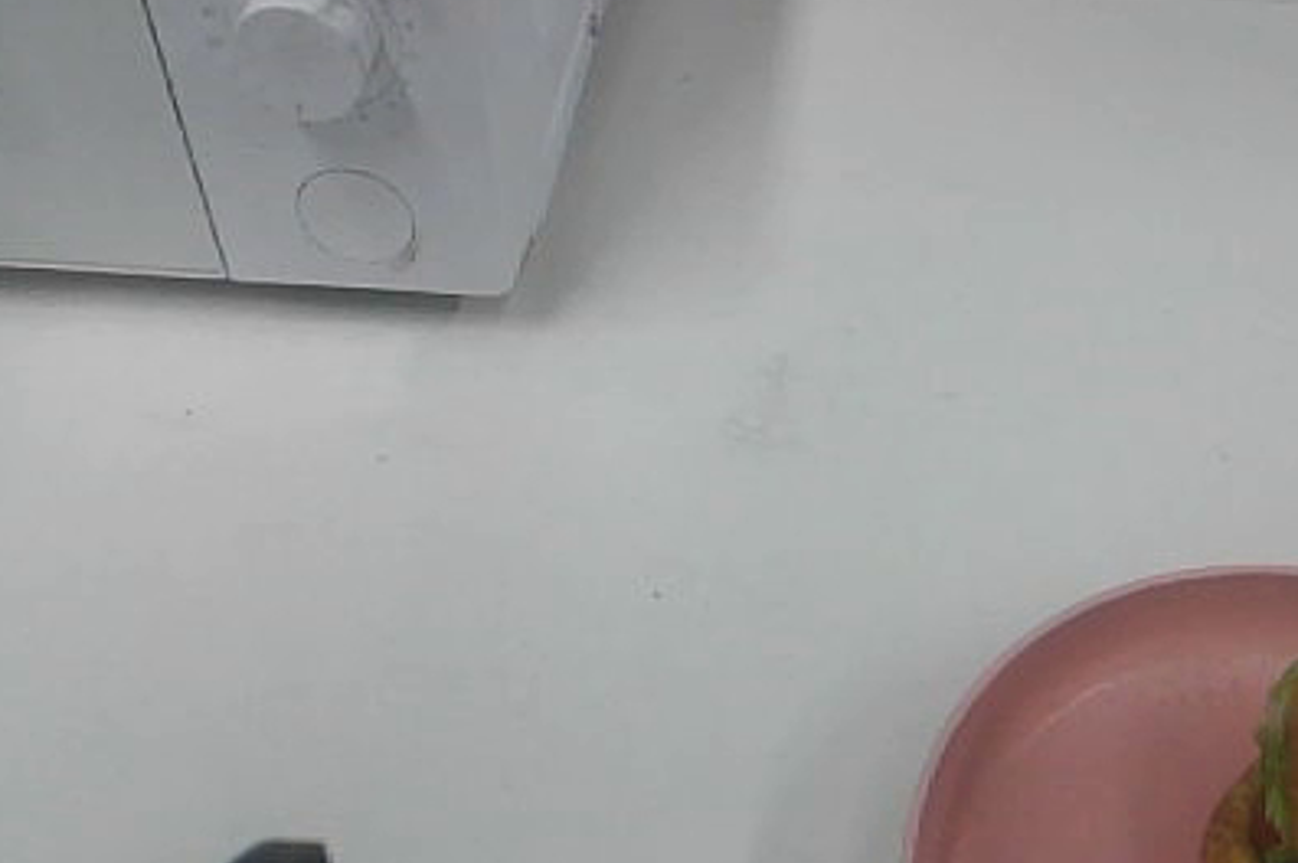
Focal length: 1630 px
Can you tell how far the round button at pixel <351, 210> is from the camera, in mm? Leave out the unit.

503

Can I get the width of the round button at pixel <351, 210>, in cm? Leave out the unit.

3.5

